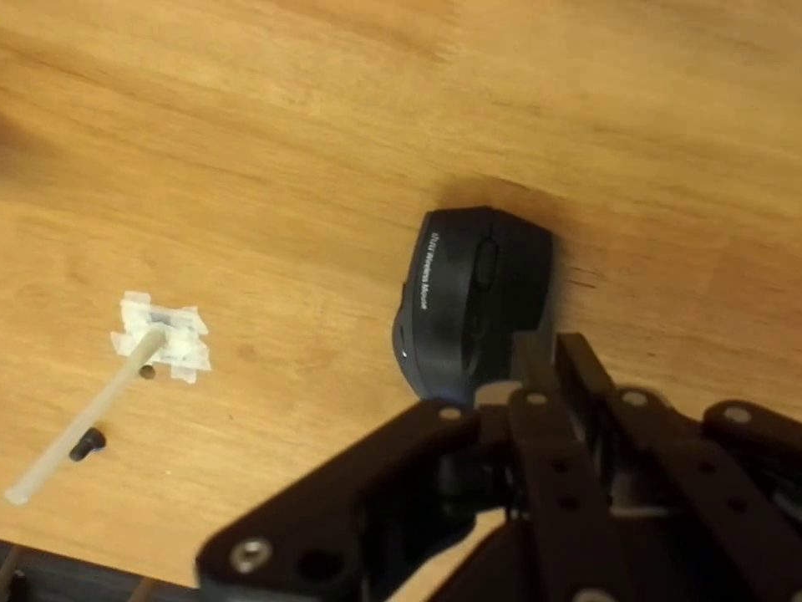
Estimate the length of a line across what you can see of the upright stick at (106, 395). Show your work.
Real span ≈ 10.1 cm
Endpoints: (11, 503), (166, 328)
Span in pixels = √((166 − 11)² + (503 − 328)²) = 234 px
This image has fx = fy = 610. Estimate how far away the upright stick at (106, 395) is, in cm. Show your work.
Depth = focal length × real span / span in pixels = 610 × 10.1 / 234 = 26.3 cm
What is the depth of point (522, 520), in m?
0.09
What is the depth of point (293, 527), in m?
0.09
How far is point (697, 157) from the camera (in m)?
0.24
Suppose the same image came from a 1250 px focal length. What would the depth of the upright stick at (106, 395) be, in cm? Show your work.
Depth = focal length × real span / span in pixels = 1250 × 10.1 / 234 = 54.0 cm
